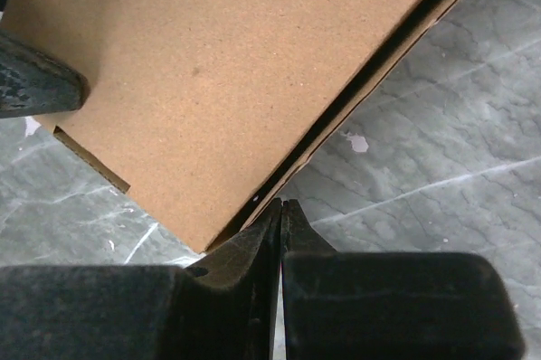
Q: How far off is the cardboard @ x=223, y=61 from the hand's fingertips? I need it in metres. Answer in JSON.
A: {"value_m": 0.073}
